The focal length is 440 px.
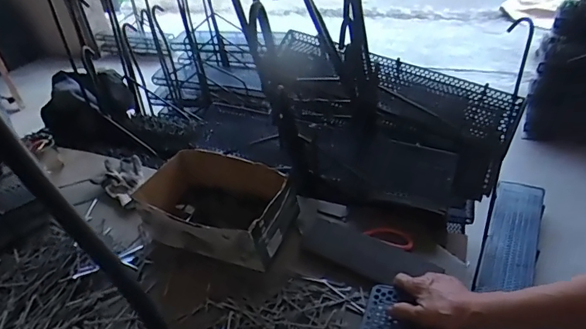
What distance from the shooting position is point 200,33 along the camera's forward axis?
2426 mm

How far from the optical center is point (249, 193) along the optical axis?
0.904m

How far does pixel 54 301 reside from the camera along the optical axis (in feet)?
2.564

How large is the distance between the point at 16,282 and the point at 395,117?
2.809 feet

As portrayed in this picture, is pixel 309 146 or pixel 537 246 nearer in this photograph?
pixel 309 146

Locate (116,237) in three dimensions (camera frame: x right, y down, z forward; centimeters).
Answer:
(-36.9, 15.4, 91.3)

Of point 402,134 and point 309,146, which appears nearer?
point 309,146

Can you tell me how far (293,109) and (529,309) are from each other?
0.884m

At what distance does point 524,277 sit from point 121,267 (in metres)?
1.310

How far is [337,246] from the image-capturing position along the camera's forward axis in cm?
80.2

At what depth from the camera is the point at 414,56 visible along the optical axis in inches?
89.30

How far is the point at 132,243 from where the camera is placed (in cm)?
90.5

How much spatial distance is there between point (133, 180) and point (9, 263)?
11.92 inches

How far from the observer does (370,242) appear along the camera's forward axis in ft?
2.653

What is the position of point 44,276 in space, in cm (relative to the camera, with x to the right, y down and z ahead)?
(-47.1, 21.2, 82.9)

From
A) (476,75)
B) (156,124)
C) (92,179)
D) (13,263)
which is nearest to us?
(13,263)

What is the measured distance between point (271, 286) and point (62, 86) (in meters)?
0.957

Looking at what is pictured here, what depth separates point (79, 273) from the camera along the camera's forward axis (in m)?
0.815

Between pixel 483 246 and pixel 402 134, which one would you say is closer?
pixel 402 134

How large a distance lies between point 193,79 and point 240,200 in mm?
1351

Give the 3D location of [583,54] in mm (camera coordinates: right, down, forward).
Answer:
(990, -376, 1485)

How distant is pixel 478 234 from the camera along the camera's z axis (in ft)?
4.119

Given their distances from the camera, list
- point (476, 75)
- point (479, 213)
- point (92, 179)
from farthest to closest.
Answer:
point (476, 75)
point (479, 213)
point (92, 179)
